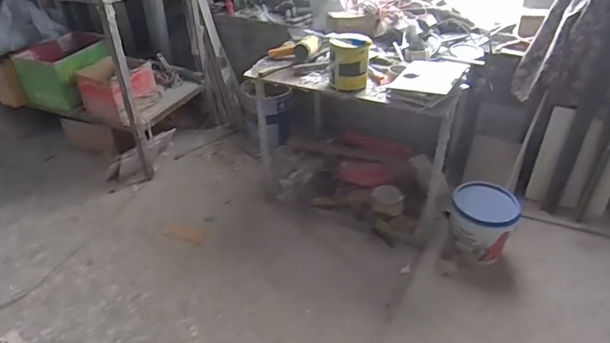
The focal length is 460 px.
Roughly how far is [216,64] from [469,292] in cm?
186.0

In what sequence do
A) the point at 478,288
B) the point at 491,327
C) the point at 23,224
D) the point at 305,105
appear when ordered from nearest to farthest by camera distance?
the point at 491,327 < the point at 478,288 < the point at 23,224 < the point at 305,105

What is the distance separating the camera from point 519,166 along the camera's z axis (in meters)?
2.360

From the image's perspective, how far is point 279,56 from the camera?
1913 millimetres

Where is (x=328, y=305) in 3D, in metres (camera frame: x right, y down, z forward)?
(0.094, 0.550, 1.879)

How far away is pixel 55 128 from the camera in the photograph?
257.1 cm

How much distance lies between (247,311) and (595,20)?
1.876 metres

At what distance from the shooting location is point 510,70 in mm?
2165

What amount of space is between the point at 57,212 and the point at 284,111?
1.322 meters

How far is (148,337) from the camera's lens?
1737 mm

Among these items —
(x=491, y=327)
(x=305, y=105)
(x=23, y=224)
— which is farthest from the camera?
(x=305, y=105)

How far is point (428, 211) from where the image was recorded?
6.946 feet

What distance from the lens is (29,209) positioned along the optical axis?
228.2cm

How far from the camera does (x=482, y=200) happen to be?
6.372ft

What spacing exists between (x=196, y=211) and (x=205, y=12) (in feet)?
4.014

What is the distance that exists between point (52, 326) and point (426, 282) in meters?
1.504

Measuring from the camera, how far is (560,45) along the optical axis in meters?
2.044

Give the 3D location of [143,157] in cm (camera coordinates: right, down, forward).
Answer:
(-86.0, -7.5, 239.3)

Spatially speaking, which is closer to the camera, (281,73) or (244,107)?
(281,73)

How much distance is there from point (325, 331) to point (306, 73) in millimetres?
1025

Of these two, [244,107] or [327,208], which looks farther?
[244,107]

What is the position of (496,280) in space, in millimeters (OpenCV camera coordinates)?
(813, 465, 1980)

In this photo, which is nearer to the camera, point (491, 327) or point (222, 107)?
point (491, 327)
